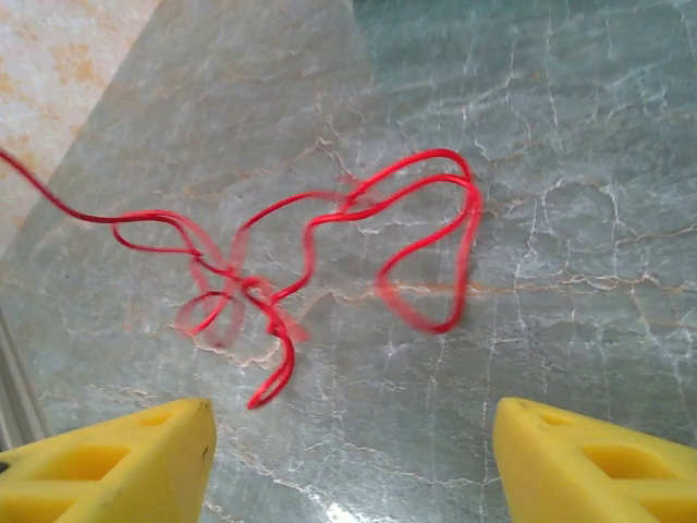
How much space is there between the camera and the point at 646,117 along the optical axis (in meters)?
0.14

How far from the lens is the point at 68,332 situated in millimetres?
329

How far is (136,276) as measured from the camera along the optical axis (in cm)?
30.2

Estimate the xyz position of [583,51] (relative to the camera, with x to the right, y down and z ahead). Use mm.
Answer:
(91, -82, 167)

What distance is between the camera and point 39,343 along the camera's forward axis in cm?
35.0

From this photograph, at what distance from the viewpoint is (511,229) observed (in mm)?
156

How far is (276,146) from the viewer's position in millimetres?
264

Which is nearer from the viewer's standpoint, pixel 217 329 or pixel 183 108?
pixel 217 329

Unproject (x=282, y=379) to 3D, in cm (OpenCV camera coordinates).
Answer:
(-3.1, 5.4, 18.9)

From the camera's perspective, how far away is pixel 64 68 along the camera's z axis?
0.54 meters

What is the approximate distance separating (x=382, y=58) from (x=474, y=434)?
0.651 ft

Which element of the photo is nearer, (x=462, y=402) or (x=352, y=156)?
(x=462, y=402)

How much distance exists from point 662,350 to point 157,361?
0.24 meters

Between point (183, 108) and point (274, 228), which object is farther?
point (183, 108)

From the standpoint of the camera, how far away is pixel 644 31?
15.6cm

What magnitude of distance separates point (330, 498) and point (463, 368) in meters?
0.07

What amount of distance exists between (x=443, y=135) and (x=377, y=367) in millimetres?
106

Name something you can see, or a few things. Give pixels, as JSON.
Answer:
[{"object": "red cable", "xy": [312, 246]}]
